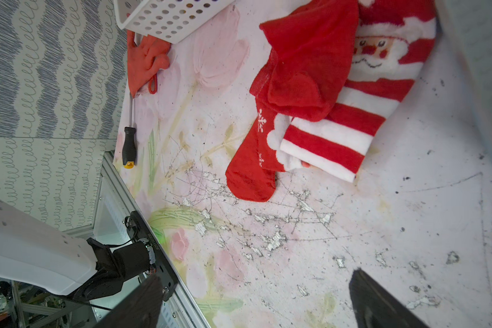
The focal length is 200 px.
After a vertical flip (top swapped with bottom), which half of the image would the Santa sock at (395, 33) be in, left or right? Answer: Right
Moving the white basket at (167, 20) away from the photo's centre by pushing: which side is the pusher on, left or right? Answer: Right
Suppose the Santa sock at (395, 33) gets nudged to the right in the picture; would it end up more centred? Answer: No
